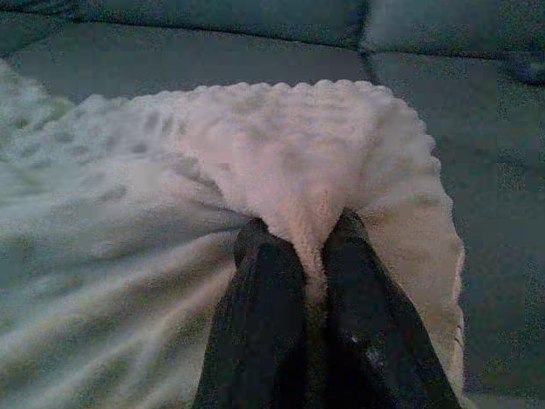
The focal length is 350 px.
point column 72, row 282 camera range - 0.096 m
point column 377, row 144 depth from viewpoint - 0.133 m
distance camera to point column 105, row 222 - 0.103 m
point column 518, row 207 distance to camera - 0.339 m
